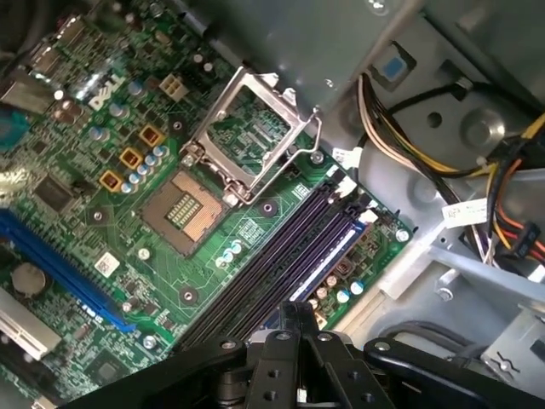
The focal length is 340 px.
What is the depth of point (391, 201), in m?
0.220
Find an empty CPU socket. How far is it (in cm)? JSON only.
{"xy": [192, 209], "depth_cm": 20.9}
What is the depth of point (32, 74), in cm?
19.7
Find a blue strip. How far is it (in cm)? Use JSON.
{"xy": [333, 251], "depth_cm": 19.1}
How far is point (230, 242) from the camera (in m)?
0.210
